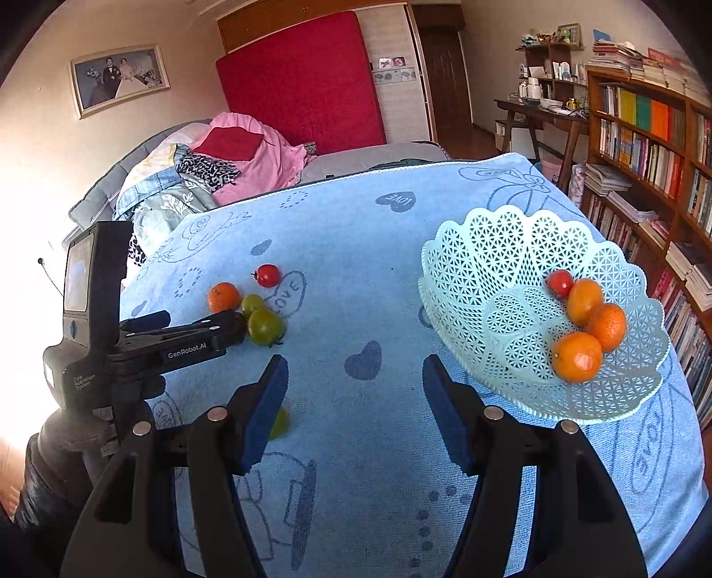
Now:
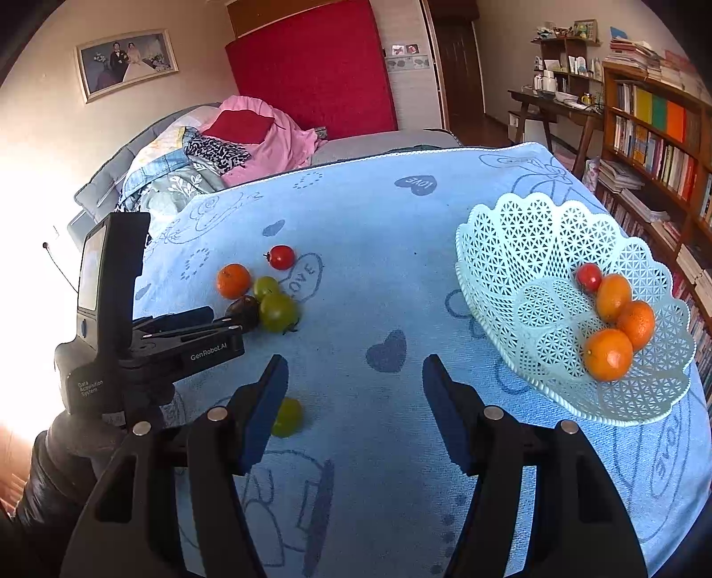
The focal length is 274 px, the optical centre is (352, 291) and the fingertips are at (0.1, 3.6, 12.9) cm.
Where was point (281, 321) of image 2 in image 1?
[267, 334]
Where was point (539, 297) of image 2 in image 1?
[509, 305]
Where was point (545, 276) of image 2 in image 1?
[517, 285]
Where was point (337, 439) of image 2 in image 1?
[320, 441]
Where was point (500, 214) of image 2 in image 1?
[469, 228]
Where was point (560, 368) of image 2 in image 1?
[528, 372]
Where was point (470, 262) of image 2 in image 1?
[437, 276]
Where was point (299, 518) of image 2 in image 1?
[285, 514]
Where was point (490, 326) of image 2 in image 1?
[455, 334]
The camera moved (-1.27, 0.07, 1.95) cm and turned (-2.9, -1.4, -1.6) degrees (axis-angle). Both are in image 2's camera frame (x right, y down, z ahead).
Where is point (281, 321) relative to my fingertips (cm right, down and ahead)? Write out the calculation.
In image 1: (267, 334)
Lens distortion: small
With the camera's turn undone = (267, 334) rotated by (2.9, 1.4, 1.6) degrees = (274, 317)
Disparity in x = 274 − 281 = -7 px, too small to triangulate
Depth by eye ≈ 22.4 cm
Right of the camera ≈ -6.0 cm
Down from the camera ≈ 2.5 cm
Offset = (right, down, depth) − fingertips = (-6.0, 2.5, 22.4) − (0.1, 3.6, 12.9) = (-6.1, -1.1, 9.5) cm
If I closed now, would that point be between the fingertips? no
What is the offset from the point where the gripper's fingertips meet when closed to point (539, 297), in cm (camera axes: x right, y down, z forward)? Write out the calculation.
In image 1: (509, 305)
Lens distortion: too large to triangulate
Depth by eye ≈ 19.0 cm
Right of the camera ≈ 15.6 cm
Down from the camera ≈ 0.5 cm
Offset = (right, down, depth) − fingertips = (15.6, 0.5, 19.0) − (0.1, 3.6, 12.9) = (15.5, -3.1, 6.1) cm
If I closed now, would that point be between the fingertips? no
